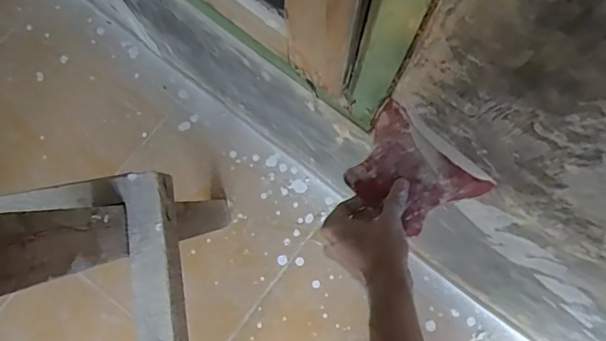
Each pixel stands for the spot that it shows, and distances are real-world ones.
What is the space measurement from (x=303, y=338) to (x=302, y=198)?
279 mm

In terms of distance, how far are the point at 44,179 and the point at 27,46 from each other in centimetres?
30.7

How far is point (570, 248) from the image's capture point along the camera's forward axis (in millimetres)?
460

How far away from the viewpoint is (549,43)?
10.14 inches

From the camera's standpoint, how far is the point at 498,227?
54.8cm

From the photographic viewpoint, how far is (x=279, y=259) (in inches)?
39.84

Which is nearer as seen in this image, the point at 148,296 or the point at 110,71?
the point at 148,296

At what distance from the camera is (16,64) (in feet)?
3.582

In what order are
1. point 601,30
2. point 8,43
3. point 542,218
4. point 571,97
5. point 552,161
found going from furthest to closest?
point 8,43 > point 542,218 > point 552,161 > point 571,97 > point 601,30

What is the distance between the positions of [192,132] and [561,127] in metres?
0.850

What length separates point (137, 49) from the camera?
1079 millimetres

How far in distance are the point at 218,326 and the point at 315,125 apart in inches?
19.94

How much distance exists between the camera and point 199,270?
1.002 metres

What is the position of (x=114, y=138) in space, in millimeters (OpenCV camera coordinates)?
(-398, -68, 1051)

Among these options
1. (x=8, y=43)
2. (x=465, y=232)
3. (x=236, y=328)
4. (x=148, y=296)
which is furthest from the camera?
(x=8, y=43)

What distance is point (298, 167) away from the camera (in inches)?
41.22

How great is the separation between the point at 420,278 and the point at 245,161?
43.1 cm

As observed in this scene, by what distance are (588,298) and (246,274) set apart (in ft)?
2.078

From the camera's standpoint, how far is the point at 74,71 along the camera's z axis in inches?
42.93

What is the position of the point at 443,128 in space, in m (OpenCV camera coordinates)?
(0.121, -0.037, 0.429)

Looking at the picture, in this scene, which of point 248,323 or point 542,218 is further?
point 248,323

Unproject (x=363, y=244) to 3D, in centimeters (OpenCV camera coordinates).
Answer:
(5.3, 6.5, 43.5)
